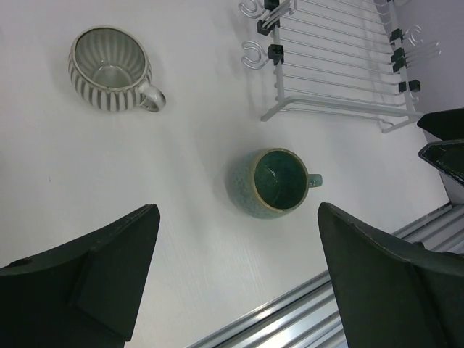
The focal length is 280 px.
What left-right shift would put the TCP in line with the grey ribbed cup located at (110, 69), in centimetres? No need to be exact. Roughly 18 centimetres left for the grey ribbed cup located at (110, 69).
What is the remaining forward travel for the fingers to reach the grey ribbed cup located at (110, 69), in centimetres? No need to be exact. About 29 centimetres along the axis.
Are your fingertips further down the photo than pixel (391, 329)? No.
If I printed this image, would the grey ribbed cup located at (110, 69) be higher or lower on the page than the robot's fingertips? In the image, the grey ribbed cup located at (110, 69) appears higher than the robot's fingertips.
